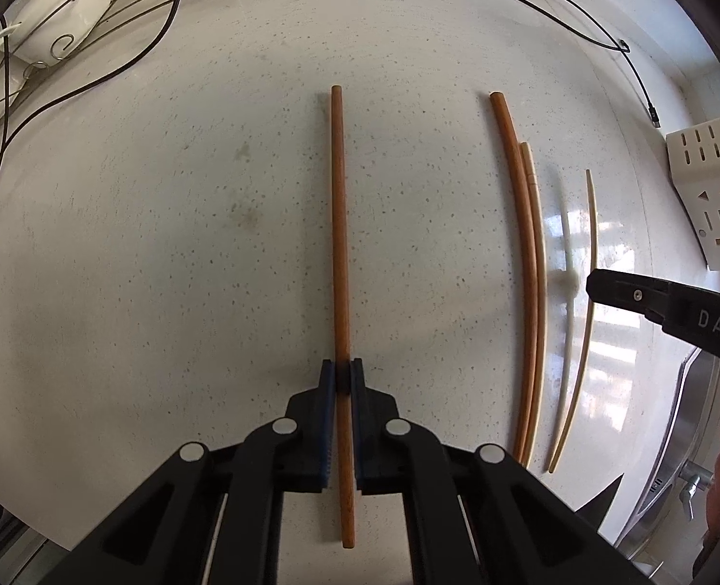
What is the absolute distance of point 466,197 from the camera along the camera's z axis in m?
0.137

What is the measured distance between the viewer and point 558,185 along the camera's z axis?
0.144m

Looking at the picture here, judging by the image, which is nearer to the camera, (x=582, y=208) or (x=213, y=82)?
(x=213, y=82)

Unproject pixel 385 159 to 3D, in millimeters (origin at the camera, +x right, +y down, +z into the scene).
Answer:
(13, -63, 131)

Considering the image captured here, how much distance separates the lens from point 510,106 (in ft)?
0.454

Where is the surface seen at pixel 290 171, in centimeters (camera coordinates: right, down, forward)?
(-3.1, -5.6, 12.6)

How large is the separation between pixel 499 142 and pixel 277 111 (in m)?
0.120

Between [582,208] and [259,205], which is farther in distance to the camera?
[582,208]

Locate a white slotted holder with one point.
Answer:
[703,192]

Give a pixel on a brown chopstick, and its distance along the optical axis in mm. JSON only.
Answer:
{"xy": [338, 226], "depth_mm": 129}

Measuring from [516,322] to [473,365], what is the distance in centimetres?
3.3

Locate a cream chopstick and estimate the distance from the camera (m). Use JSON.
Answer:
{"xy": [540, 275], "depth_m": 0.142}

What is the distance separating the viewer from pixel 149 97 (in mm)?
111

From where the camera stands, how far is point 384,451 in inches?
2.82

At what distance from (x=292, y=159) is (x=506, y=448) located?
199mm

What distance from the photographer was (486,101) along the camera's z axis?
136 mm

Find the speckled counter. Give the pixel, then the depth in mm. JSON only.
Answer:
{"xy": [181, 265], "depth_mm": 121}

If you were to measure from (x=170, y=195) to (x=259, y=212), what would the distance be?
4.9cm

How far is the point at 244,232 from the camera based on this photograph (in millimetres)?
125

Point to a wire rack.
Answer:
[61, 38]

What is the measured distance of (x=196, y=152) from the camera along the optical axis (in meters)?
0.119
